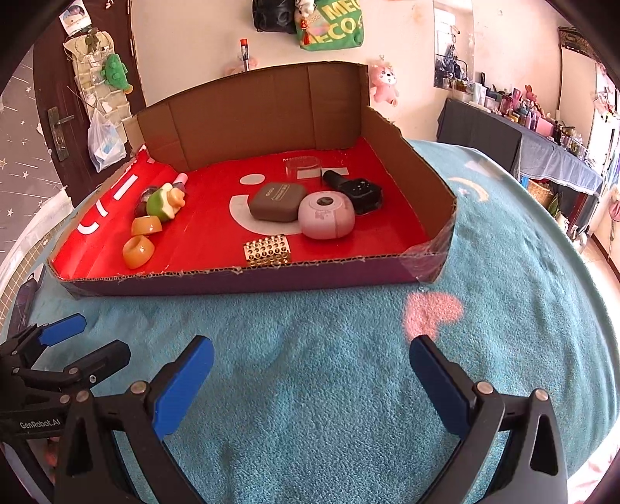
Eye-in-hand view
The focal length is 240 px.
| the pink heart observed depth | 6 in |
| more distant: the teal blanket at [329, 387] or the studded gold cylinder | the studded gold cylinder |
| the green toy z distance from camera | 9 in |
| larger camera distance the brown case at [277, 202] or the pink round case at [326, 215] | the brown case |
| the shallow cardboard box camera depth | 5 in |
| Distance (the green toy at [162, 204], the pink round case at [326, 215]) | 7 in |
